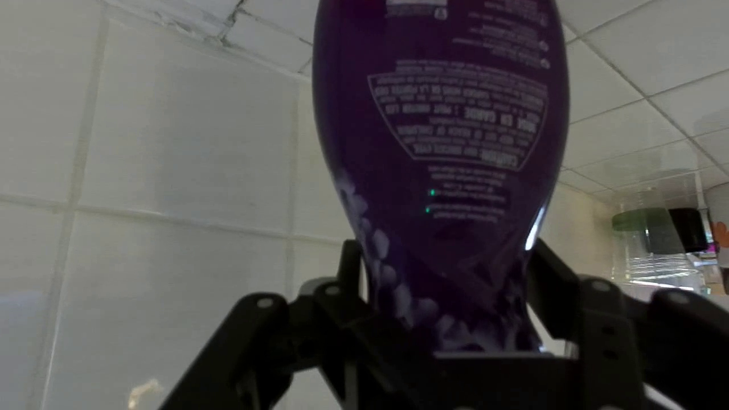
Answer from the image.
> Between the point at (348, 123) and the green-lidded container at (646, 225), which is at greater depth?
The green-lidded container at (646, 225), it's more distant.
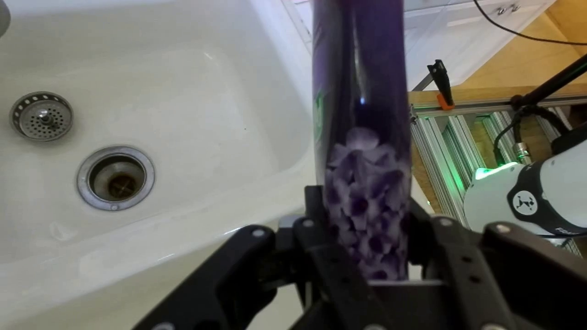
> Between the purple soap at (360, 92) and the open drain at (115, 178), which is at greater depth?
The open drain, it's more distant.
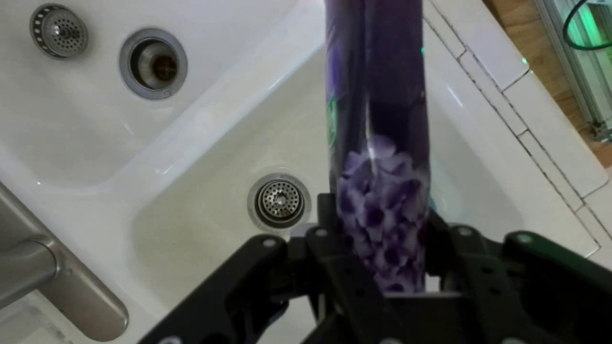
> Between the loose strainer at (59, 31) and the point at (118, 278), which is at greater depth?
The loose strainer at (59, 31), it's more distant.
